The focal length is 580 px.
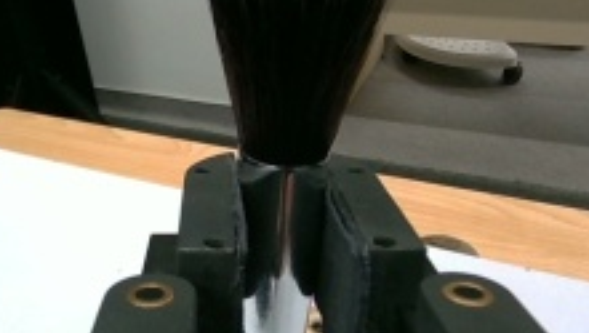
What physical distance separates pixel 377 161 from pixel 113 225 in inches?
47.56

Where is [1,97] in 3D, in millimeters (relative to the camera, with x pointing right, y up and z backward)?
(-845, 201, -1581)

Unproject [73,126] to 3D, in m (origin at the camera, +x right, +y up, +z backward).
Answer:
(-0.244, 0.044, -0.616)

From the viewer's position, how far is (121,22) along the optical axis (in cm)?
169.1

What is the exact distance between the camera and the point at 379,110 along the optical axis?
1.811 metres

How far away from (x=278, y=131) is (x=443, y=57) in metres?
1.874

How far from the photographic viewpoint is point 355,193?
0.094 metres

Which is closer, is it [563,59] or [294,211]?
[294,211]

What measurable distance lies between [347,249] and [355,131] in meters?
1.646

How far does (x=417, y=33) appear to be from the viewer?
1452 mm

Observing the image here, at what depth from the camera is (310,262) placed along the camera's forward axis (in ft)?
0.323

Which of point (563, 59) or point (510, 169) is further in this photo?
point (563, 59)

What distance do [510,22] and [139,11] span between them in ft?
3.224

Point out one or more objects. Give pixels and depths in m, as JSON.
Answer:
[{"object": "makeup brush", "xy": [289, 115], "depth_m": 0.088}]

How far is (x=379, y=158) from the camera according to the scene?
1595 millimetres

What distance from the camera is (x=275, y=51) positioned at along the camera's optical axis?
0.270ft

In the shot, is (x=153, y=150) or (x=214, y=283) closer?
(x=214, y=283)

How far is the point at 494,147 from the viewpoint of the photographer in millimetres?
1595
